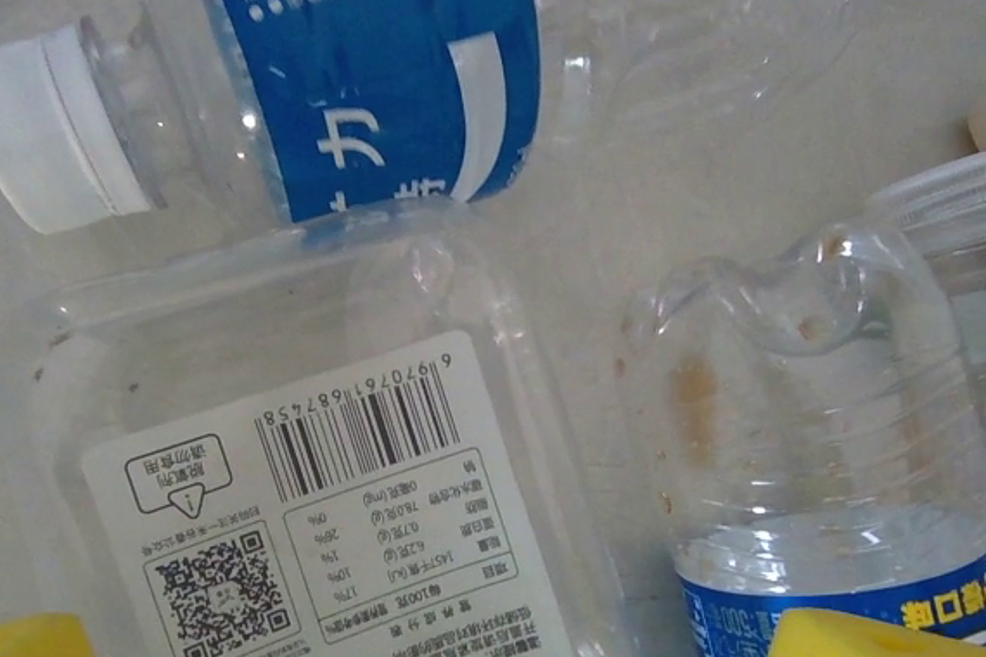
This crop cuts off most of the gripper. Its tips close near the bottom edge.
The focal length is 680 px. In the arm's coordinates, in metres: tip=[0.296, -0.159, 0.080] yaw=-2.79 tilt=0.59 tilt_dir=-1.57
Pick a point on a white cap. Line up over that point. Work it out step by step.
White cap: pixel (30, 99)
Where the gripper would land: (373, 583)
Offset right in the picture: about -0.058 m
Offset up in the picture: about 0.081 m
Picture right, in the arm's axes = (cos(yaw), sin(yaw)) = (cos(-2.79), sin(-2.79)) = (-0.939, -0.344)
Picture up, in the arm's axes = (-sin(yaw), cos(yaw)) = (0.344, -0.939)
Move = offset right * picture right + offset up * picture up = -0.058 * (-0.939, -0.344) + 0.081 * (0.344, -0.939) = (0.082, -0.056) m
Target = tip + move = (0.296, -0.159) + (0.082, -0.056) = (0.378, -0.215) m
Length of the move = sqrt(0.082^2 + (-0.056)^2) = 0.099 m
Already lined up (within 0.02 m)? 0.099 >= 0.02, so no
